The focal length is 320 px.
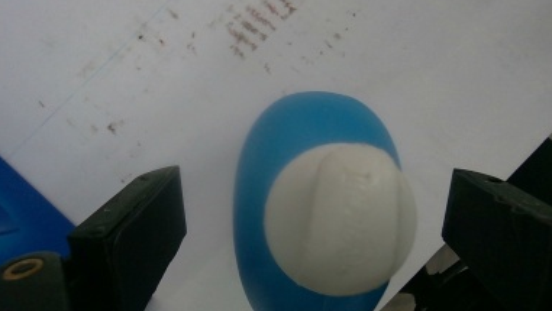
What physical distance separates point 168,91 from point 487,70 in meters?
0.26

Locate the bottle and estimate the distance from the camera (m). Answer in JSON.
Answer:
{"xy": [293, 125], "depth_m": 0.086}

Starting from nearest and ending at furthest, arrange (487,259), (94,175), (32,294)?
1. (32,294)
2. (487,259)
3. (94,175)

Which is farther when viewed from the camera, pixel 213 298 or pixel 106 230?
pixel 213 298

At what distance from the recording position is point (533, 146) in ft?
0.85

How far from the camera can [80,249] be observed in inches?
2.39

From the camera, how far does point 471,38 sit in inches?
10.17

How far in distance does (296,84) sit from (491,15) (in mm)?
174

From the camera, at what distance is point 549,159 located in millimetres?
362

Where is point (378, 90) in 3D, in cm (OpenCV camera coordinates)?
(8.4, -5.3, 25.6)

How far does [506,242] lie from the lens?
0.233 ft

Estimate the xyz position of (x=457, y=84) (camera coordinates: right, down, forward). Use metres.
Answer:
(0.150, -0.059, 0.258)

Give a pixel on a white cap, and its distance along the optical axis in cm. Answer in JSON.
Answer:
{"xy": [339, 219], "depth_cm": 5.7}

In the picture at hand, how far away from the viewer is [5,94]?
25.0 cm

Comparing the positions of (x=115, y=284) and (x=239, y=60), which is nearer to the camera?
(x=115, y=284)

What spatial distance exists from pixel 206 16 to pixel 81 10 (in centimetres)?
9.8

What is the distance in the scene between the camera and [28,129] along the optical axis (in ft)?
0.82

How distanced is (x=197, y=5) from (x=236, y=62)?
2.20 inches

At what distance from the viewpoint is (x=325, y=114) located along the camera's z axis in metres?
0.09
